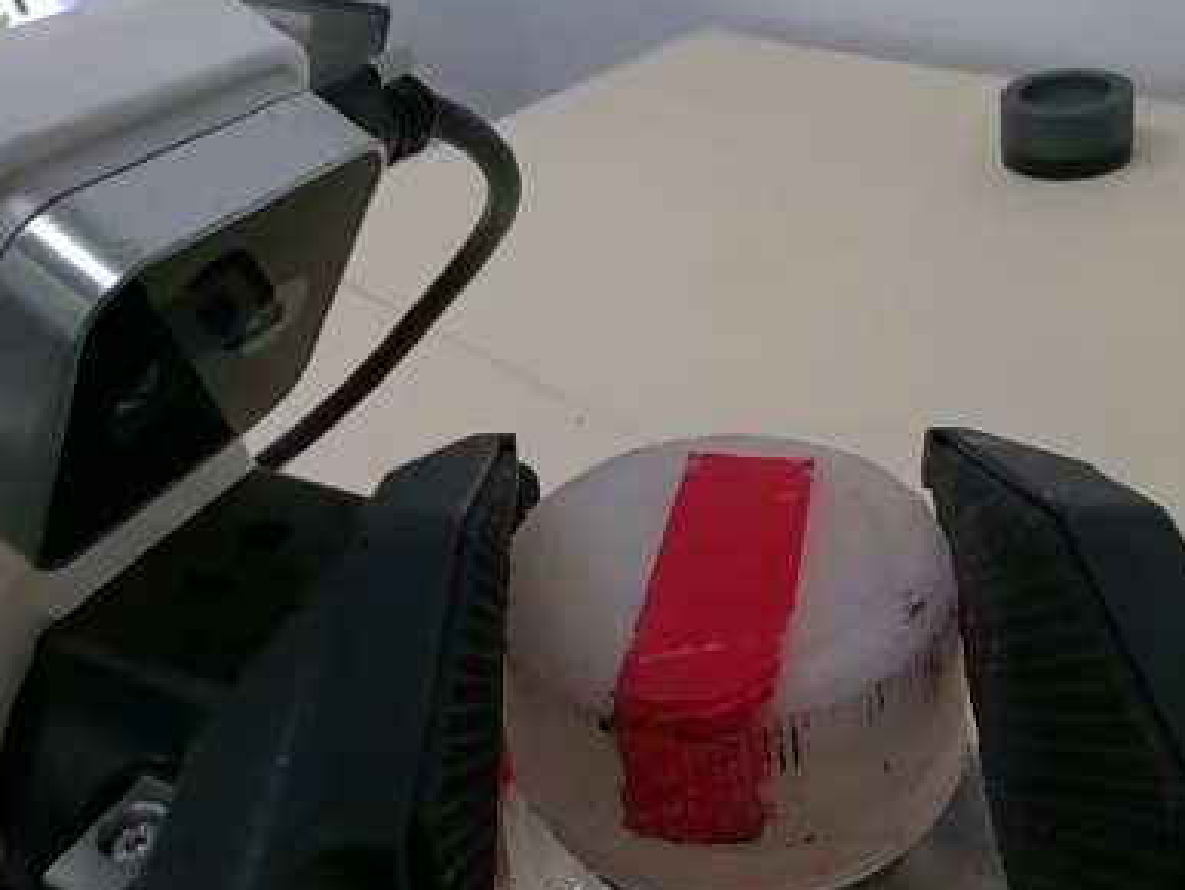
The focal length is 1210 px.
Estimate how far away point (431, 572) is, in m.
0.07
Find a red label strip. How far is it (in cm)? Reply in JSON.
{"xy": [698, 667], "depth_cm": 8.4}
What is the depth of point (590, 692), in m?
0.09
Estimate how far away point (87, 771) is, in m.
0.14
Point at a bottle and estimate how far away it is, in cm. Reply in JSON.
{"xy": [753, 873], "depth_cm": 8.7}
